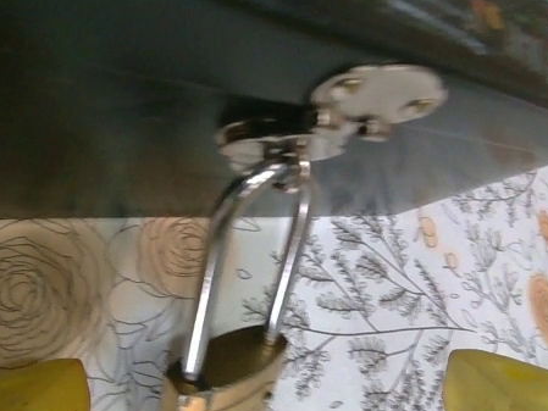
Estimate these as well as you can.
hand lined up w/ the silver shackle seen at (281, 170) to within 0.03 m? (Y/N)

N.

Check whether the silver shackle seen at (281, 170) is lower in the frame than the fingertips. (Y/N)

N.

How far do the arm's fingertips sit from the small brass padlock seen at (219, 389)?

1.0 cm.

